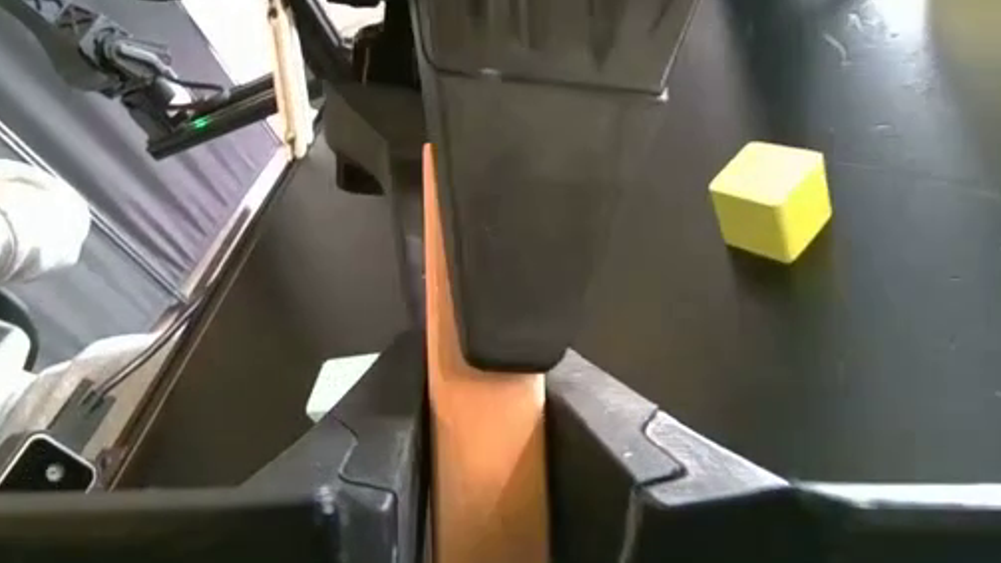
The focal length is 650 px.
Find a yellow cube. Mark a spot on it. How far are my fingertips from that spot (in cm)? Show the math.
Where the fingertips would meet: at (479, 360), depth ≈ 10.9 cm
Yellow cube: at (771, 193), depth ≈ 23.2 cm
Ahead = object depth - fingertip depth = 23.2 - 10.9 = 12.3 cm
Right of the fingertips ≈ 11.7 cm
Down from the fingertips ≈ -3.9 cm
Distance = √(ahead² + right² + down²) = √(12.3² + 11.7² + (-3.9)²) = 17.4 cm
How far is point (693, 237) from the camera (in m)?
0.28
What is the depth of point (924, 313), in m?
0.21
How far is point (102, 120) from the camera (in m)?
2.11
